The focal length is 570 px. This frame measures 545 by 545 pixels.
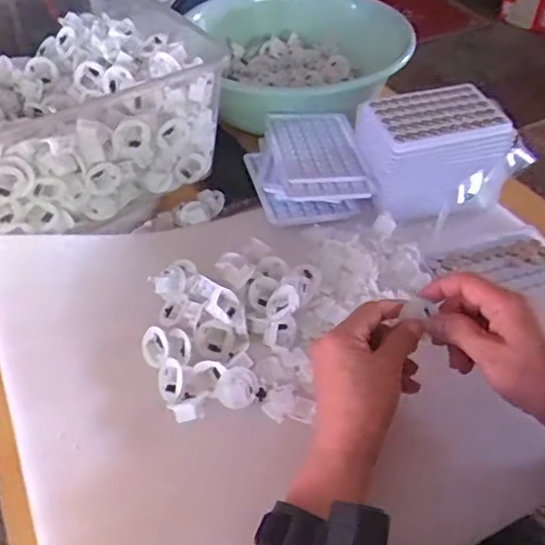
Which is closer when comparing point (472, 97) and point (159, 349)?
point (159, 349)

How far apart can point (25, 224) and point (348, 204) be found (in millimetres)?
308

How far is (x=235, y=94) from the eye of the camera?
2.126 ft

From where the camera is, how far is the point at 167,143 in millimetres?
530

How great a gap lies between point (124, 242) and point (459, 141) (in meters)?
0.33

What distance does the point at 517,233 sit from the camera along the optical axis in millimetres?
580

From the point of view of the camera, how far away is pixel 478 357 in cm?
41.0

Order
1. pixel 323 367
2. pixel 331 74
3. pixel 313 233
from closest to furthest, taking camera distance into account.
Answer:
pixel 323 367
pixel 313 233
pixel 331 74

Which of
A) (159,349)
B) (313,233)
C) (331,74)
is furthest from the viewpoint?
(331,74)

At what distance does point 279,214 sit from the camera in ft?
1.98

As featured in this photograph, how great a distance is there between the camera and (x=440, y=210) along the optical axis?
590 millimetres

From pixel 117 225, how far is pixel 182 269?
9.1cm

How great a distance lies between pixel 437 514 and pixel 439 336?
0.425 feet

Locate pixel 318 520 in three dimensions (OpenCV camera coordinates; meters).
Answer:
(0.027, 0.147, 0.338)

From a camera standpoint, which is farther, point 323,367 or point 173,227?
point 173,227

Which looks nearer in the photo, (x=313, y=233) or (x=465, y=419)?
(x=465, y=419)

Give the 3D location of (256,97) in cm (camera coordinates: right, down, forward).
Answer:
(-1.8, -19.7, 64.5)

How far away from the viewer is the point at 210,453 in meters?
0.43

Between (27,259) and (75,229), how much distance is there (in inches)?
2.48

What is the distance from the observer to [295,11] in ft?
2.86

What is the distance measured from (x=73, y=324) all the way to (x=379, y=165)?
12.59 inches

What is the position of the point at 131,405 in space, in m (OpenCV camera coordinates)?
(-0.110, 0.104, 0.448)

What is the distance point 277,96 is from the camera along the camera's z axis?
635 mm
